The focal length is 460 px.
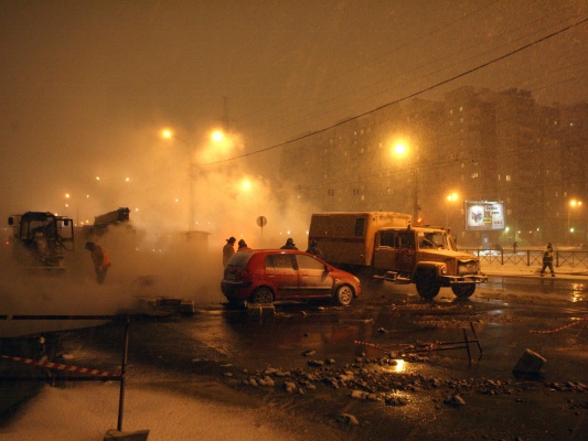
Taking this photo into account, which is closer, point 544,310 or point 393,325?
point 393,325

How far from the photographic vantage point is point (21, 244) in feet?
63.6

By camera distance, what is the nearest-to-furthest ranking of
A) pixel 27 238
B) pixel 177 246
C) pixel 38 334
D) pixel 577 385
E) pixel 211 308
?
1. pixel 577 385
2. pixel 38 334
3. pixel 211 308
4. pixel 27 238
5. pixel 177 246

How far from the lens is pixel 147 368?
6549mm

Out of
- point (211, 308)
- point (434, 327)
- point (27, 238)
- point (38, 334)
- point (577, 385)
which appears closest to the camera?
point (577, 385)

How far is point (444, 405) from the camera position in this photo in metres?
5.31

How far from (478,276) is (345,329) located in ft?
22.8

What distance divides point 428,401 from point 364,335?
147 inches

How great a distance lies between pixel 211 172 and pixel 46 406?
141 ft

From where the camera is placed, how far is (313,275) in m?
12.5

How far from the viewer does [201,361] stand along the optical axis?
278 inches

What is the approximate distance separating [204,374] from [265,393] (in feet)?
3.73

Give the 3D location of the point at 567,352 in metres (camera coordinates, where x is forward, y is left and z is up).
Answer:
(7.98, -4.72, -2.28)

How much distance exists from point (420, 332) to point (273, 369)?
4215mm

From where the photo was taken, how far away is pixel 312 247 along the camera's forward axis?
18390 millimetres

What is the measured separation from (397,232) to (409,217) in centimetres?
274

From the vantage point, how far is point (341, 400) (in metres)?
5.41

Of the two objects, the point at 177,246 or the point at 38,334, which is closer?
the point at 38,334

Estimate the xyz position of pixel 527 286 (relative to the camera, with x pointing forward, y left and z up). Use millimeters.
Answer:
(19488, -9857, -2768)

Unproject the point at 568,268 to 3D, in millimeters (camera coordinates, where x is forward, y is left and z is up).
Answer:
(30353, -18034, -3153)

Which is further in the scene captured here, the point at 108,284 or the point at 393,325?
the point at 108,284

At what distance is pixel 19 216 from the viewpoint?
789 inches

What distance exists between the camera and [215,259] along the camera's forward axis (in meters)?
30.3
